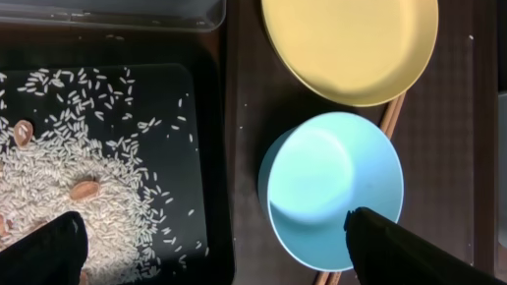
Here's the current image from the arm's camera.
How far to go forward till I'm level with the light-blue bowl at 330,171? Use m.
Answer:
0.166 meters
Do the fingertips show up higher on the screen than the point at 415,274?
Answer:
yes
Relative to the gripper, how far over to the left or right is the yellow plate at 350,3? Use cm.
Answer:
right by 13.0 centimeters
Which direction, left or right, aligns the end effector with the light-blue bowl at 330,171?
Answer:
right
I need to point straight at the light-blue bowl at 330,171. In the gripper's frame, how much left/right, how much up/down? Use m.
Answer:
right by 0.106 meters, down by 0.102 meters
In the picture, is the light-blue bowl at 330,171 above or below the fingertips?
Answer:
above
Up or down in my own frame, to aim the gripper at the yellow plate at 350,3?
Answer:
up
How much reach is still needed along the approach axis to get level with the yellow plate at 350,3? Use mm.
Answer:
247 millimeters
